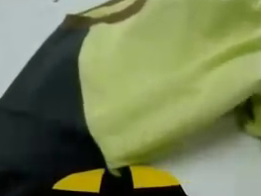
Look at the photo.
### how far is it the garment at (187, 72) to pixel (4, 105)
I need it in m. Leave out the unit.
0.157

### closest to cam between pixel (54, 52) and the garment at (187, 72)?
garment at (187, 72)

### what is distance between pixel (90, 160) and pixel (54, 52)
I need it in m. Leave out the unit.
0.128

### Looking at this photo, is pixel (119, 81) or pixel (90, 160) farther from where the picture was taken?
pixel (119, 81)

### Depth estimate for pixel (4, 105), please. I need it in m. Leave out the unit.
0.165

